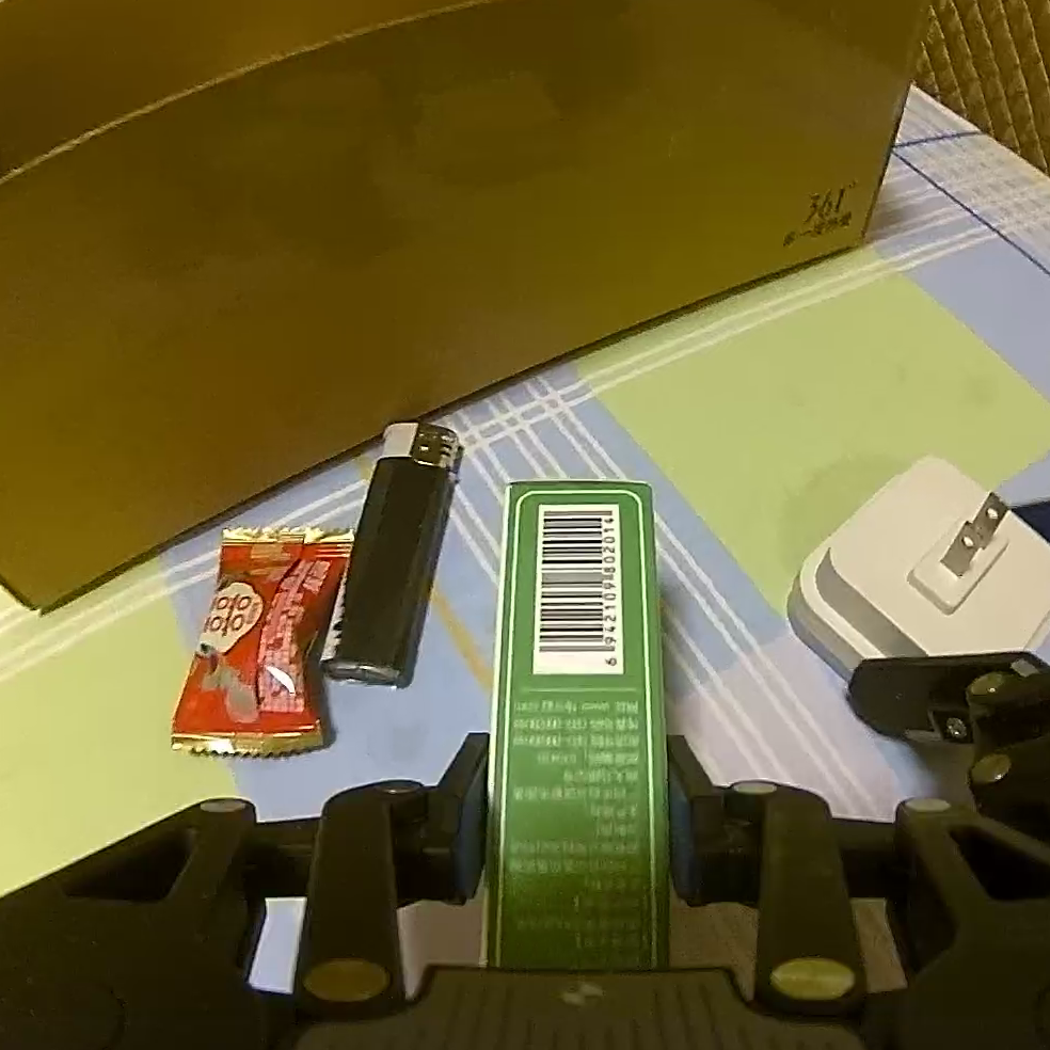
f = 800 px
Judging by eye, the white plug adapter at pixel <934, 582> is 18 centimeters from the camera.
Judging by eye, the long green box at pixel <578, 694> is 13 centimeters from the camera.
Judging by eye, the black lighter at pixel <392, 571> is 21 centimeters from the camera.
Judging by eye, the red candy wrapper at pixel <258, 662> is 19 centimeters from the camera.
Judging by eye, the open cardboard box at pixel <390, 235> is 18 centimeters from the camera.
Judging by eye, the checked tablecloth at pixel <816, 395> is 25 centimeters from the camera.
